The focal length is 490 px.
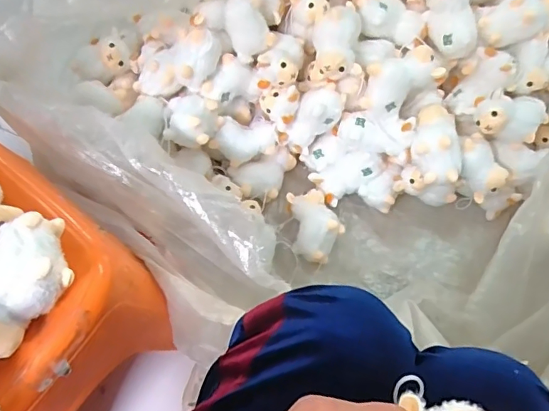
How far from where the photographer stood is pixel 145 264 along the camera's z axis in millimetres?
621

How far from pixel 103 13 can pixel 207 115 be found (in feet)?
0.655

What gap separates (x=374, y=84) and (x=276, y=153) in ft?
0.649

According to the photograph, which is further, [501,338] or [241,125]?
[241,125]

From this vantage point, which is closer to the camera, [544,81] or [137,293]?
[137,293]

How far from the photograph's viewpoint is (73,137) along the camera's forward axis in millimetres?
639

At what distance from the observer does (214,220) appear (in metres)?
0.608

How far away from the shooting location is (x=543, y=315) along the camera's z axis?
2.151 feet

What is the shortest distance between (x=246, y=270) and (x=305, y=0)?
0.423m

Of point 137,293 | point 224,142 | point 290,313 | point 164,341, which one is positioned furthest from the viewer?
point 224,142

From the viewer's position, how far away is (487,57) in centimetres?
75.6

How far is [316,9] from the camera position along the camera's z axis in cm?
74.2

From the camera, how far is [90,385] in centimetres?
52.8

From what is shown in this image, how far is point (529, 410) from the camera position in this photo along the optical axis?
0.302 metres

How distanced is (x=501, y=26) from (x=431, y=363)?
0.593 m

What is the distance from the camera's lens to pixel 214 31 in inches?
28.78

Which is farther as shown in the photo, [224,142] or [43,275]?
[224,142]

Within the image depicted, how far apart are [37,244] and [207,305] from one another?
0.194m

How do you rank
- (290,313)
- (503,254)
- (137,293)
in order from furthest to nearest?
(503,254)
(137,293)
(290,313)

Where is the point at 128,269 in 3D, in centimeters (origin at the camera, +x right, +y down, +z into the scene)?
(-15.6, 6.8, 52.8)

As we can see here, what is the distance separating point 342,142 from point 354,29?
185mm

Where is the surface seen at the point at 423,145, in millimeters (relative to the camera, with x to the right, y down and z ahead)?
(224, -91, 736)

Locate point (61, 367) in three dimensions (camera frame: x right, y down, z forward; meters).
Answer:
(-0.201, 0.153, 0.464)
